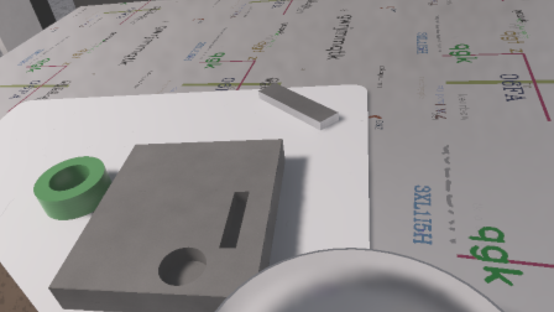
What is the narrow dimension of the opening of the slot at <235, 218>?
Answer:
1.0 cm
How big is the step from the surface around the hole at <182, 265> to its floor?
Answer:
1.2 cm
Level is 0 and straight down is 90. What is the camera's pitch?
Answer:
35°
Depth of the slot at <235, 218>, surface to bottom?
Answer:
0.9 cm
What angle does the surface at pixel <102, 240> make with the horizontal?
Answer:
0°
